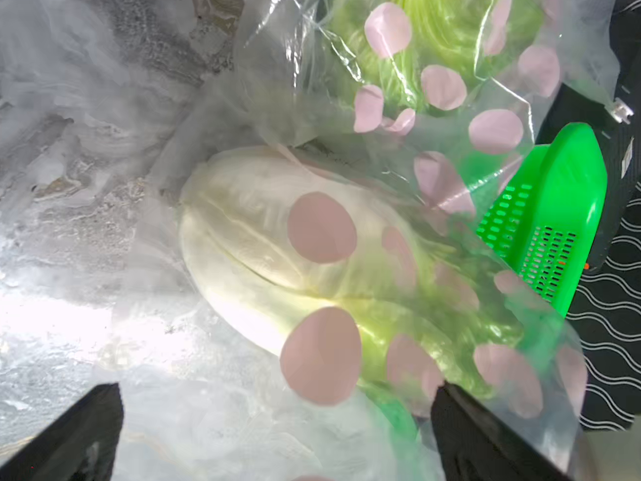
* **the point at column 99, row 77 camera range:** 13.7 cm
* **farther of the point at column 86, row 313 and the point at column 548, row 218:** the point at column 548, row 218
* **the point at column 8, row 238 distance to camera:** 13.1 cm
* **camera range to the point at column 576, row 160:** 37.1 cm
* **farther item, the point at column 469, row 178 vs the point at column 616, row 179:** the point at column 616, row 179
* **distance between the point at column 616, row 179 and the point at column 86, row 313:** 76.1 cm
